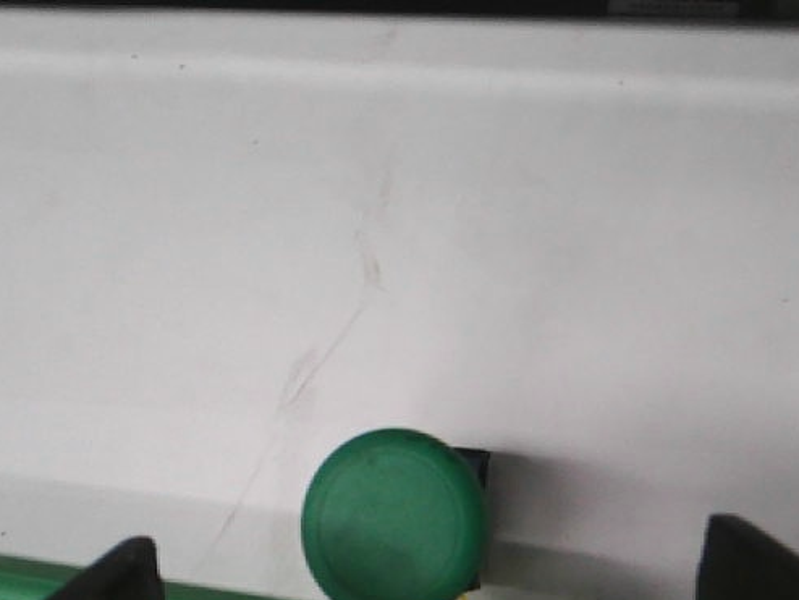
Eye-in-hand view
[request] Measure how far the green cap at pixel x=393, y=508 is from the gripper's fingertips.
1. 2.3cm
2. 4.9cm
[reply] 2
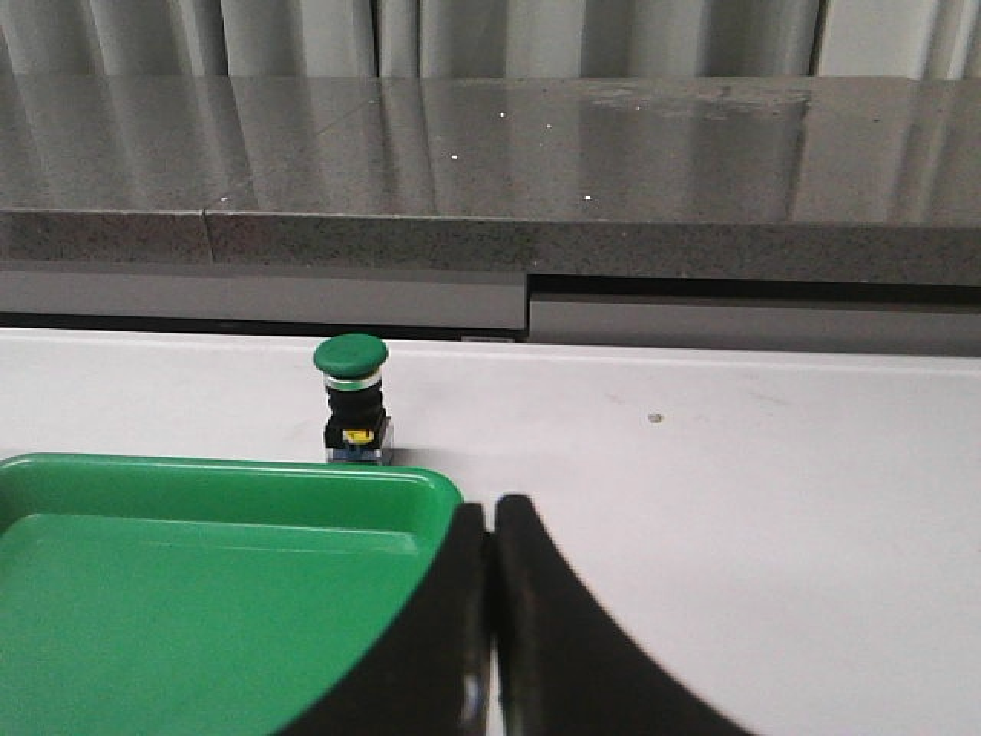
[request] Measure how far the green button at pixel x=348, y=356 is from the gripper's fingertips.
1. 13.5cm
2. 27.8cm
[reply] 2
